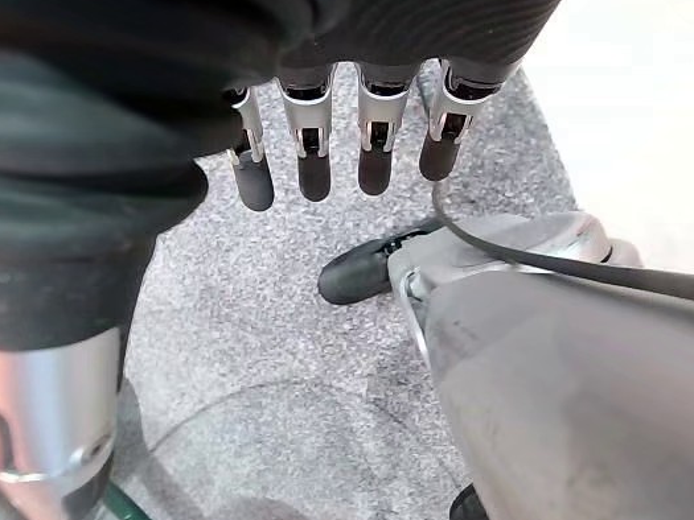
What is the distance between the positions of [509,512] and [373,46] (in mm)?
107

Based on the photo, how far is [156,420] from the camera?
611mm

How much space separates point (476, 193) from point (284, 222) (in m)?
0.265

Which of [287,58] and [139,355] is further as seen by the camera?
[139,355]

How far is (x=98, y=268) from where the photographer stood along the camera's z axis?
1.90 inches

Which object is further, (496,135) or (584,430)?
(496,135)

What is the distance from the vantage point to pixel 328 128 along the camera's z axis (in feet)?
0.515

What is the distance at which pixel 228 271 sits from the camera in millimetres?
596

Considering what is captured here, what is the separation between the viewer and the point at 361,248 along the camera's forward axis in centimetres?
56.1

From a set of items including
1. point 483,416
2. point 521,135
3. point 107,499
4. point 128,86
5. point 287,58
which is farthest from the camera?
point 521,135

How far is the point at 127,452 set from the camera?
61.6 centimetres

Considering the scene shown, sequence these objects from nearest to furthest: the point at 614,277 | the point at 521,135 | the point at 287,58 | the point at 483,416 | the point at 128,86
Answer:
the point at 128,86, the point at 287,58, the point at 483,416, the point at 614,277, the point at 521,135

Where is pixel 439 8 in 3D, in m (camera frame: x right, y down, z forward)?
(0.014, -0.039, 0.068)

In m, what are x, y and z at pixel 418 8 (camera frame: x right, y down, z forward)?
(0.011, -0.038, 0.067)

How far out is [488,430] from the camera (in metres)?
0.120

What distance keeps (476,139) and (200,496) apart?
2.151 ft

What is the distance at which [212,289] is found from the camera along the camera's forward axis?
598 millimetres

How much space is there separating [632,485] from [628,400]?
0.022 meters

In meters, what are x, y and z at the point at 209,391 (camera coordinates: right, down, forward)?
(-0.203, 0.196, 0.603)

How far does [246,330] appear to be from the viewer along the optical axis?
597 mm

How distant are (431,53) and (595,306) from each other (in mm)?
98

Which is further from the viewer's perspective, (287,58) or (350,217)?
(350,217)

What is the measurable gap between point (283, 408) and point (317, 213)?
11.35 inches
